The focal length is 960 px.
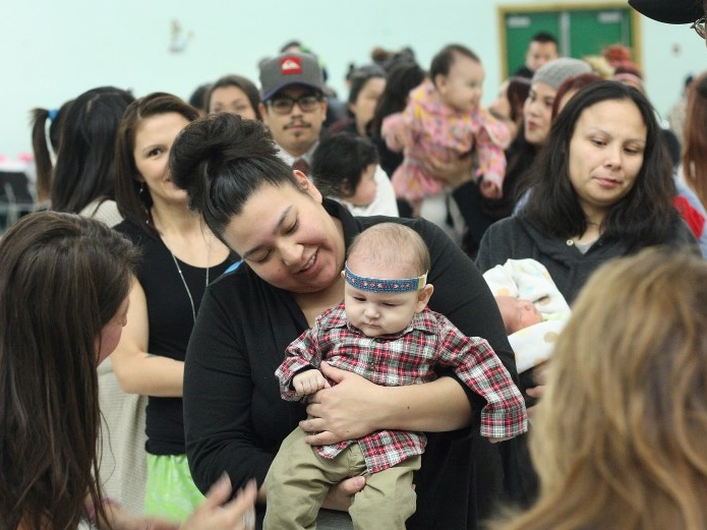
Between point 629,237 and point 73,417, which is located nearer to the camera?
point 73,417

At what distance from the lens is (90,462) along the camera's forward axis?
72.2 inches

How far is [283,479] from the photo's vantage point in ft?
6.16

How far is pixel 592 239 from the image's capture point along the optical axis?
288 cm

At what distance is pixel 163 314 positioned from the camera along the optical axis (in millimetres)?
2794

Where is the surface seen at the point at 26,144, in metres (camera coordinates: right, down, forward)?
(-5.12, -1.88, 14.98)

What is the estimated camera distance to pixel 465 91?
4.59 meters

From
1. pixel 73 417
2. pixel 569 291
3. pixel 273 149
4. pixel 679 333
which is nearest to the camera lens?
pixel 679 333

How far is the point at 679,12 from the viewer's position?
1905 millimetres

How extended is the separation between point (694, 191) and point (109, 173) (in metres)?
2.50

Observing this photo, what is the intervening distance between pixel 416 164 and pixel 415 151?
78mm

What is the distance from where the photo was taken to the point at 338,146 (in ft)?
13.4

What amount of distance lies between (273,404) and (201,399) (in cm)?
15

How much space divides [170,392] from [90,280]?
99 cm

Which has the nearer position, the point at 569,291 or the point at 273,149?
the point at 273,149

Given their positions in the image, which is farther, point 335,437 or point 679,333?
point 335,437

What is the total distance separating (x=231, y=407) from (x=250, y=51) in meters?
13.3

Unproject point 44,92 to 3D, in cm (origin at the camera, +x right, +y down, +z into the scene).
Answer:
(-475, -265, 1467)

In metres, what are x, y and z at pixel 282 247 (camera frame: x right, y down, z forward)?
(-0.15, -0.04, 2.01)

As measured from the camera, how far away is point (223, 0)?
14.8m

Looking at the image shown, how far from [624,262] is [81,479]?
3.72 ft

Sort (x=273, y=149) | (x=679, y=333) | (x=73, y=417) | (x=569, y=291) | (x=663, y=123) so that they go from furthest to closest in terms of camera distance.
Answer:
(x=663, y=123)
(x=569, y=291)
(x=273, y=149)
(x=73, y=417)
(x=679, y=333)

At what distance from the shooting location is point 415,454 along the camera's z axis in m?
1.91
